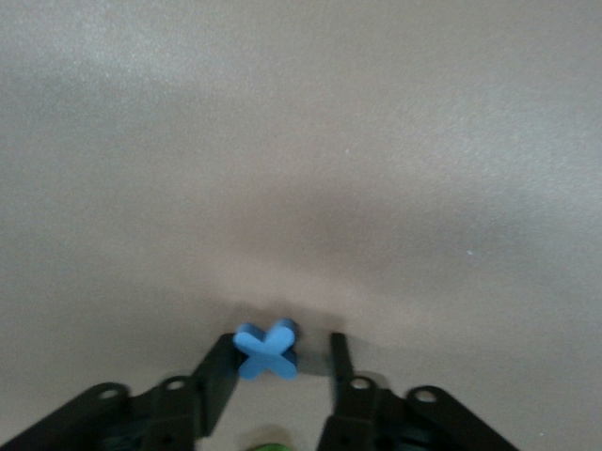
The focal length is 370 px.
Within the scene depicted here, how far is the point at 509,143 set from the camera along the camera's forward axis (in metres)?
0.137

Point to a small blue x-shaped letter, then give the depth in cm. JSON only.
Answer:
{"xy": [267, 349], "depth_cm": 14.7}

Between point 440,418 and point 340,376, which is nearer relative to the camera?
point 440,418

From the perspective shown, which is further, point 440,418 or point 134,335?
point 134,335

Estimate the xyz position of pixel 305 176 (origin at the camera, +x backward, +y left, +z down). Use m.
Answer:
(-0.139, 0.000, -0.020)

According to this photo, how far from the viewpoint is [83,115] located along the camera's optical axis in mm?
133

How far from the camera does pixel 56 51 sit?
5.06 inches

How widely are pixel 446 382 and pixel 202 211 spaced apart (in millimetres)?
128

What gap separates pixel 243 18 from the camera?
0.416 ft

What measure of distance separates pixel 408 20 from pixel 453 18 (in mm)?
16

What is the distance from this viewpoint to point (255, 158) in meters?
0.138

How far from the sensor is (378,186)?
0.461ft

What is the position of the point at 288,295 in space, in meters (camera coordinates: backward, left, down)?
(-0.150, 0.006, 0.027)

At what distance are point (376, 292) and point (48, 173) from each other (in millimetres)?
137

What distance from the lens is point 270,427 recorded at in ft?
0.541

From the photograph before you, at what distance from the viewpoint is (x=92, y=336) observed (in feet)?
0.504

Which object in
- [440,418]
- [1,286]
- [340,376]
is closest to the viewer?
[440,418]

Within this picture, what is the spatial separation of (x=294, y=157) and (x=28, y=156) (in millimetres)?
101
